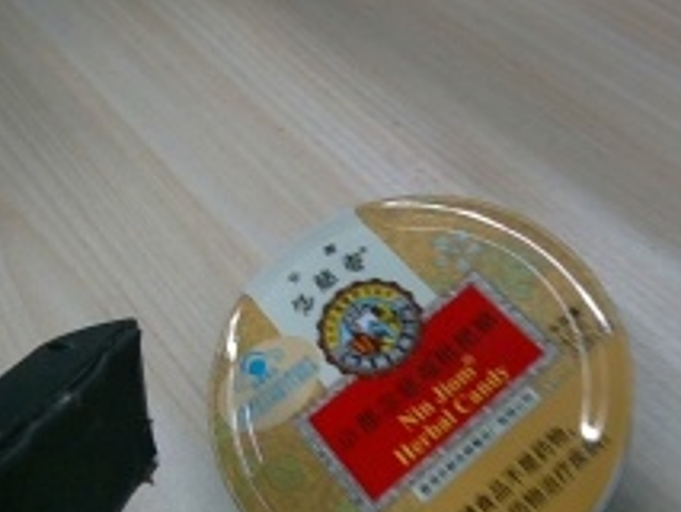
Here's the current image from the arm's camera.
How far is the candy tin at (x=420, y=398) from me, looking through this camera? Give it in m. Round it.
0.11 meters
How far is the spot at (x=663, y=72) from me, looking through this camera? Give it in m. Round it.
0.16 meters
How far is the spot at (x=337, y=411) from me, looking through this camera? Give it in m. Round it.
0.11 meters
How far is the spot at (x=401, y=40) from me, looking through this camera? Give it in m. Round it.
0.18 meters
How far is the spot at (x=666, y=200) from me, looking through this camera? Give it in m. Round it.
0.14 meters
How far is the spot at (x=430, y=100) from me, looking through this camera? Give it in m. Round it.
0.17 meters
